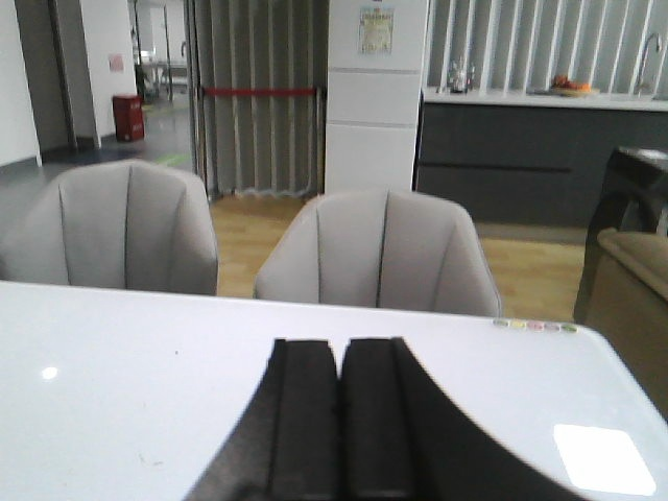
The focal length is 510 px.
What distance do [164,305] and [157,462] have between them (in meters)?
0.373

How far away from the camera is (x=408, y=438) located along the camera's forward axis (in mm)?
83

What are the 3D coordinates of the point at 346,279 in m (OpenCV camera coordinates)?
(0.032, 0.085, 1.065)

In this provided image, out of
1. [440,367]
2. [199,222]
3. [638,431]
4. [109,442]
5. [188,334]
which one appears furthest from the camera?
[199,222]

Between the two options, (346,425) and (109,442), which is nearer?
(346,425)

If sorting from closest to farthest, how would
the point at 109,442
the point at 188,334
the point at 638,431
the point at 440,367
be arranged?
the point at 109,442 < the point at 638,431 < the point at 440,367 < the point at 188,334

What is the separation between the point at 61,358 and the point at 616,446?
2.475ft

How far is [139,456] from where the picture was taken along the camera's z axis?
58.6 cm

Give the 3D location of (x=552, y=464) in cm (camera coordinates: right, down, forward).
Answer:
(25.4, 25.9, 59.3)

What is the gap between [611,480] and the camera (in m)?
0.574

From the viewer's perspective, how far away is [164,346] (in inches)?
31.26

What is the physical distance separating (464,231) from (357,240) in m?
0.216

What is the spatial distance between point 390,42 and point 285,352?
3025 millimetres

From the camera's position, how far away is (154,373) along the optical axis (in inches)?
28.71

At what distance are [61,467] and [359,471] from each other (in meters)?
0.614

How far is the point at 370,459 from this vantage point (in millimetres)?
79

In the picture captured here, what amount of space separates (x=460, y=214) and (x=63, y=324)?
29.38 inches

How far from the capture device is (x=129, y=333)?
82.3cm

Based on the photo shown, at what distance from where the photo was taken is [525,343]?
2.734 feet

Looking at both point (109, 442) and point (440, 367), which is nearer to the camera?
point (109, 442)

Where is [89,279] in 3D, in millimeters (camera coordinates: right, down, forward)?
(-566, 95, 1213)

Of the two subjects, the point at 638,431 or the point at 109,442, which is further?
the point at 638,431

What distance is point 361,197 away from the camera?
3.563ft
